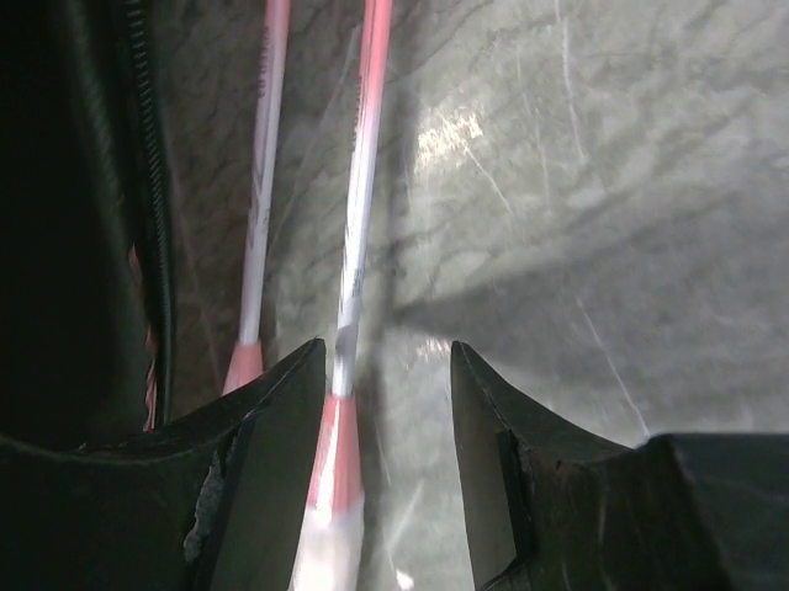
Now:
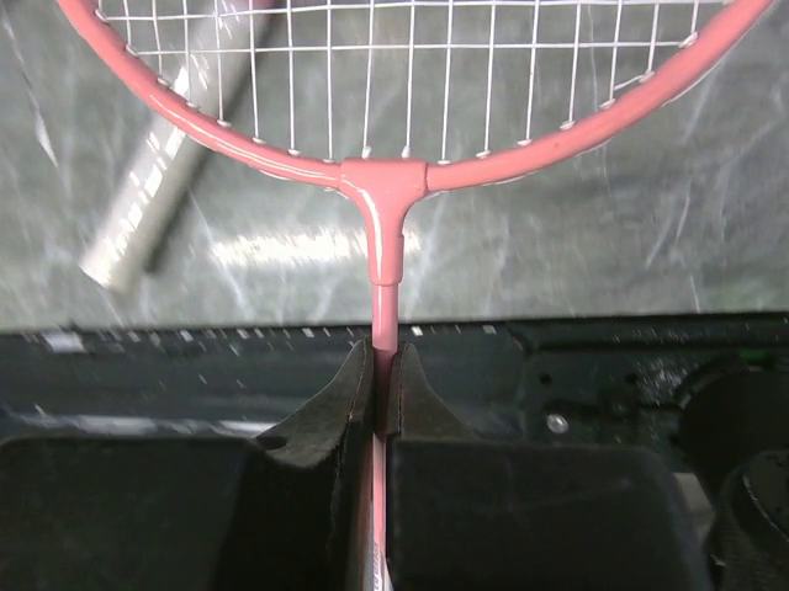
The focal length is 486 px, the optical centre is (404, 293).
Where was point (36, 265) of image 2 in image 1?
out of view
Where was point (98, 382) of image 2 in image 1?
out of view
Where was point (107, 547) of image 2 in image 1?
on the gripper
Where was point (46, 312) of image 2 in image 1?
out of view
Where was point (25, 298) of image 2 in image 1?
out of view
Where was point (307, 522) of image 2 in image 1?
on the gripper
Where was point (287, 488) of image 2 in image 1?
on the gripper
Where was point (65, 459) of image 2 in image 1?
on the gripper
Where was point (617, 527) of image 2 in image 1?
on the gripper
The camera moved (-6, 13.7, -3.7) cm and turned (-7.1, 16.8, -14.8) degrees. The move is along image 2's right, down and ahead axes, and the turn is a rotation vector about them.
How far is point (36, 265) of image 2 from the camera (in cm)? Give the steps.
Match in image 1: out of view, so can't triangulate
Depth by eye ≈ 29.9 cm
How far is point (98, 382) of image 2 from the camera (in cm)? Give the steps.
Match in image 1: out of view, so can't triangulate
Depth by eye ≈ 31.9 cm
